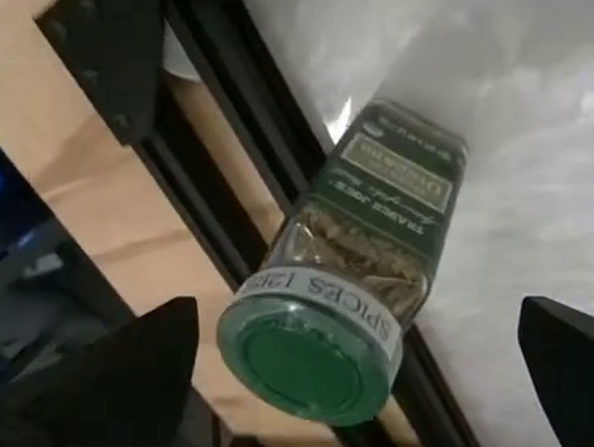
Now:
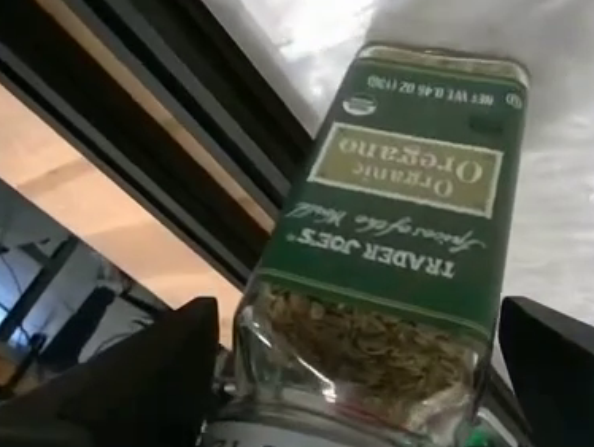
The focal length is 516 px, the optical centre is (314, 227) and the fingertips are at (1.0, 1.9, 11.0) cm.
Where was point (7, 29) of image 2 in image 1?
[167, 132]
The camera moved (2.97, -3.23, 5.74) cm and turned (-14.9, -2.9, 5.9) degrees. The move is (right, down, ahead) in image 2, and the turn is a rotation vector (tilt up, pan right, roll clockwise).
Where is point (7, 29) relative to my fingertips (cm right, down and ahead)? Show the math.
Match in image 1: (167, 132)
Lens distortion: small
With the camera's turn undone = (167, 132) rotated by (14.9, 2.9, -5.9) degrees = (167, 2)
Parallax in x = 167 - 7 = 160 px
Pixels from centre = 167 - 314 = -147 px
Depth = (focal length · move right - pixels from centre · move ahead) / parallax = (516 · 2.97 - (-147) · 5.74) / 160 = (1532.52 - (-843.78)) / 160 = 2376.3 / 160 = 14.9 cm
Right of the camera ≈ -9.0 cm
Down from the camera ≈ -5.8 cm
Offset = (right, down, depth) - fingertips = (-9.0, -5.8, 14.9) - (1.0, 1.9, 11.0) = (-10.0, -7.7, 3.9) cm
Is that point where the fingertips would close? no
